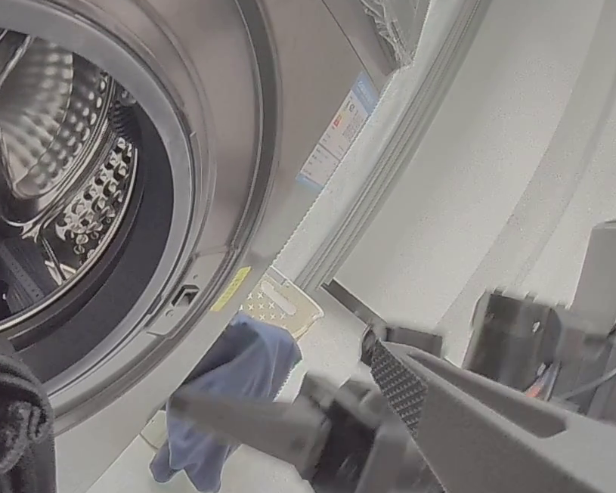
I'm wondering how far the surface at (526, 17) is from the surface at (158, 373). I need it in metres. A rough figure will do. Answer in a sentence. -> Between the surface at (158, 373) and the surface at (526, 17), the distance is 2.8 metres.
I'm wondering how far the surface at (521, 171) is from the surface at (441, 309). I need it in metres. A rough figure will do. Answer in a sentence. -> Between the surface at (441, 309) and the surface at (521, 171), the distance is 0.9 metres.
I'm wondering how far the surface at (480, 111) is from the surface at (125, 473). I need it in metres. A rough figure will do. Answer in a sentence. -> Between the surface at (125, 473) and the surface at (480, 111), the distance is 2.5 metres.
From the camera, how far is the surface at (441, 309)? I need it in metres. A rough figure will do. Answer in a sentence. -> The estimated depth of the surface at (441, 309) from the camera is 2.4 metres.
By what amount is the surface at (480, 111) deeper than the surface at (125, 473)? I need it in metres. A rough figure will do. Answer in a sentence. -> Compared with the surface at (125, 473), the surface at (480, 111) is farther from the lens by 1.7 metres.
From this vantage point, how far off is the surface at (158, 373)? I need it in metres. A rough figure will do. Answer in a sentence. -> The distance from the camera to the surface at (158, 373) is 0.4 metres.
